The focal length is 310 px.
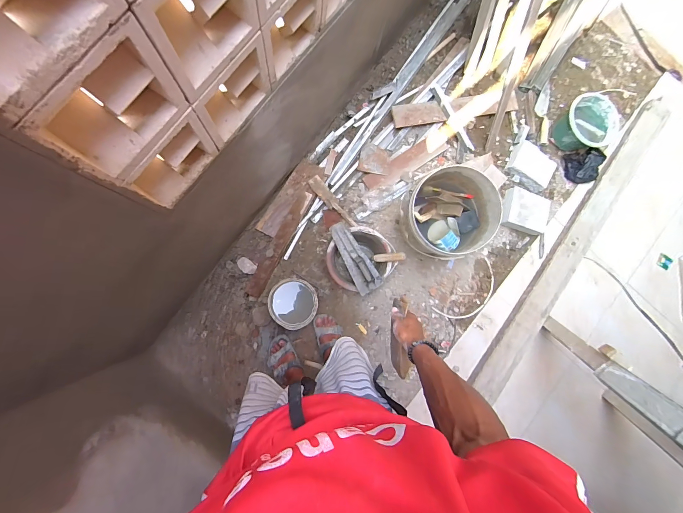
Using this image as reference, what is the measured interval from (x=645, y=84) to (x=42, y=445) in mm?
2574

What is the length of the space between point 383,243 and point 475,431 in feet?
2.710

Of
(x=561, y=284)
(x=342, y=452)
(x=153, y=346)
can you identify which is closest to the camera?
(x=342, y=452)

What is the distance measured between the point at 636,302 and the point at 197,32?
1942 millimetres

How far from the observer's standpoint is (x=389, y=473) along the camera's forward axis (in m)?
0.238

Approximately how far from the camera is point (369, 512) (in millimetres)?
215

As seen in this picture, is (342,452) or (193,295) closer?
(342,452)

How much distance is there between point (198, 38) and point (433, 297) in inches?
46.08

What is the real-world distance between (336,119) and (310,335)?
3.027 feet

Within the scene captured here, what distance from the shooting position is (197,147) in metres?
0.688

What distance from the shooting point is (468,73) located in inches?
55.03

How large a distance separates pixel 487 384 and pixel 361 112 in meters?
1.267

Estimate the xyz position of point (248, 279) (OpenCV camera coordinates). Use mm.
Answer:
(-374, 94, 1264)

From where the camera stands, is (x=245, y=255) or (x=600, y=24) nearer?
(x=245, y=255)

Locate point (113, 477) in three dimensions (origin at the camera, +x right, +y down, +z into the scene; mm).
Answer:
(-523, 505, 718)

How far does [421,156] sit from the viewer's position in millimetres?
1364

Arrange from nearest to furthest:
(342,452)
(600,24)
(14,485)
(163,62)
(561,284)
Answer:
(342,452)
(163,62)
(14,485)
(561,284)
(600,24)

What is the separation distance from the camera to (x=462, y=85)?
1413 millimetres

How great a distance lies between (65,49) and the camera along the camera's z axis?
333 mm

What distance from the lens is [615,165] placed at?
1.421m

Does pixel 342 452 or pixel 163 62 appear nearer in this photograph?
pixel 342 452

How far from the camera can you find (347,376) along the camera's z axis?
0.660 metres

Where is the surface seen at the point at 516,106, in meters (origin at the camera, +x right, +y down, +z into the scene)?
(0.789, -0.678, 1.415)
